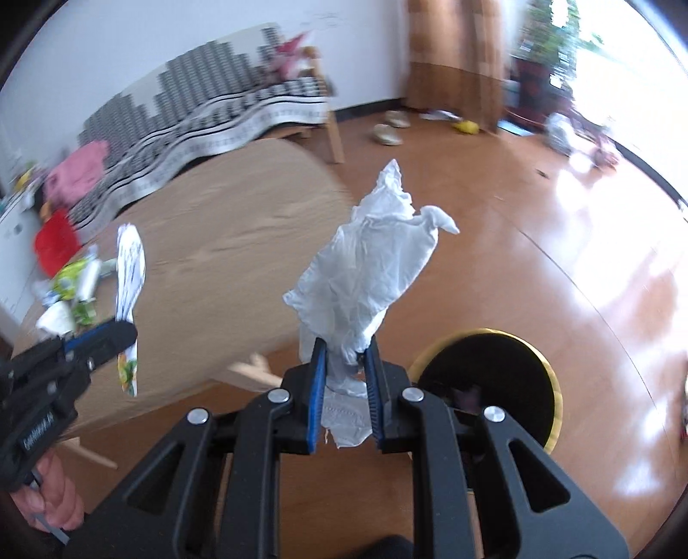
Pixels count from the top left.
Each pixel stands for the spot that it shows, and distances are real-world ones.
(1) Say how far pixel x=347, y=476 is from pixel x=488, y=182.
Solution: 1217 millimetres
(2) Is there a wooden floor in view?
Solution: yes
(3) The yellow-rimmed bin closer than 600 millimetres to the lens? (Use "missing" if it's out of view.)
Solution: yes
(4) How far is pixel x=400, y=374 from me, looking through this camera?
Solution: 90 millimetres
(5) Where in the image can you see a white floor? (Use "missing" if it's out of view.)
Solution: missing
